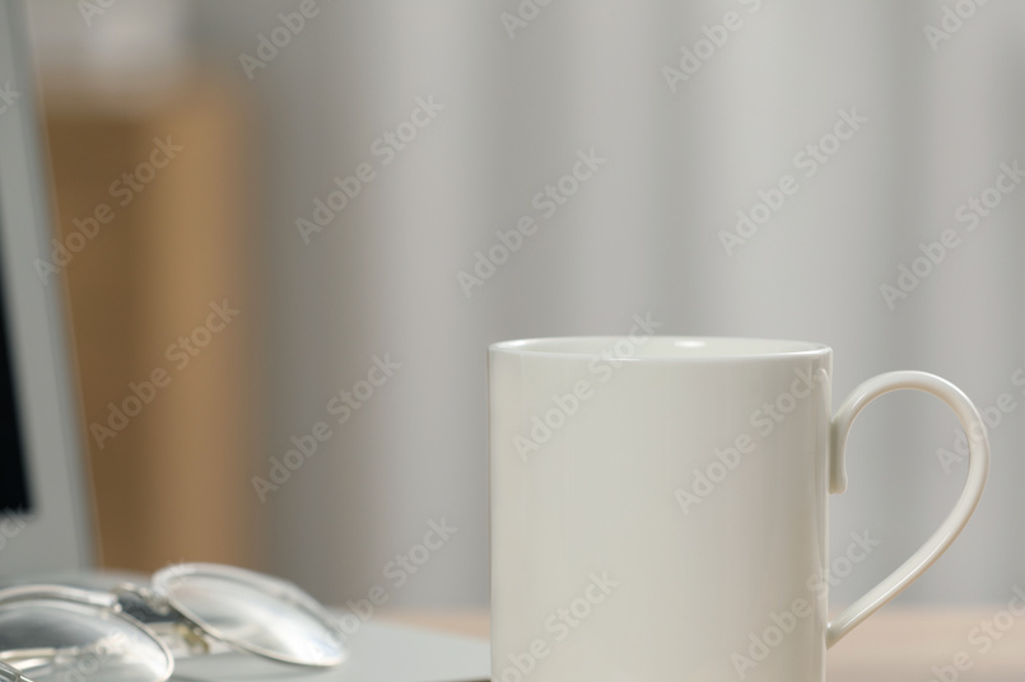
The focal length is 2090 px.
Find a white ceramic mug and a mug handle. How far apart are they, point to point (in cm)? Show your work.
White ceramic mug: at (675, 542), depth ~ 48.2 cm
Mug handle: at (956, 512), depth ~ 50.5 cm
Offset across the image ~ 7.1 cm
Depth offset = 50.5 - 48.2 = 2.3 cm
Total distance = sqrt(offset across the image**2 + depth offset**2) = sqrt(7.1**2 + 2.3**2) = 7.5 cm
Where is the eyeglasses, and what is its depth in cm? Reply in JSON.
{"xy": [125, 631], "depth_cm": 52.7}
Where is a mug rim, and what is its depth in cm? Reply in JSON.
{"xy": [666, 349], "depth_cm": 55.4}
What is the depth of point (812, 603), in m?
0.496
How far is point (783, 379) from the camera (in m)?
0.486
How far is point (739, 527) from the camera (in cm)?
48.5
